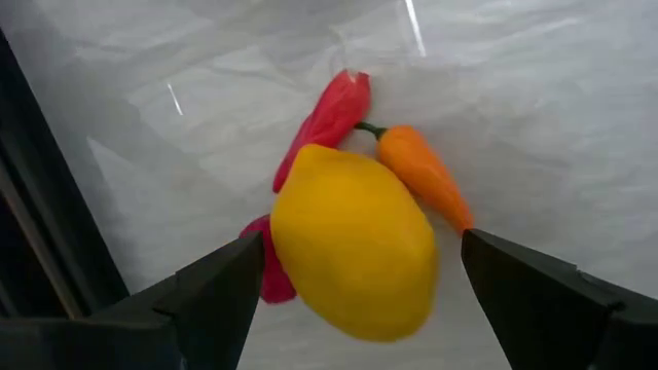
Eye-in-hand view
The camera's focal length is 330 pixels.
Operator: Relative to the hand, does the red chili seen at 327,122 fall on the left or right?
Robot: Left
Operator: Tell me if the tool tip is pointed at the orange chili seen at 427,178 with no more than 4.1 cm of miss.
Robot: Yes
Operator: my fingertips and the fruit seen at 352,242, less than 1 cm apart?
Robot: No
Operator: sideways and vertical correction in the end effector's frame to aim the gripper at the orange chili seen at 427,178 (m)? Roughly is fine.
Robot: 0.02 m right / 0.02 m up
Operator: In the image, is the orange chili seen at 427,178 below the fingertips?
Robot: No
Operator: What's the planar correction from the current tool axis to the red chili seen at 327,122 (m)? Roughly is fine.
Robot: 0.01 m left / 0.04 m up
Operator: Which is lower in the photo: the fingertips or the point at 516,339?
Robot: The point at 516,339
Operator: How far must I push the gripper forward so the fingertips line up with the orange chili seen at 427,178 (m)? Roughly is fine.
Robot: 0.01 m
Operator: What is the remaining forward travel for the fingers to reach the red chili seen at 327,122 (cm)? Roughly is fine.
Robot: 2 cm
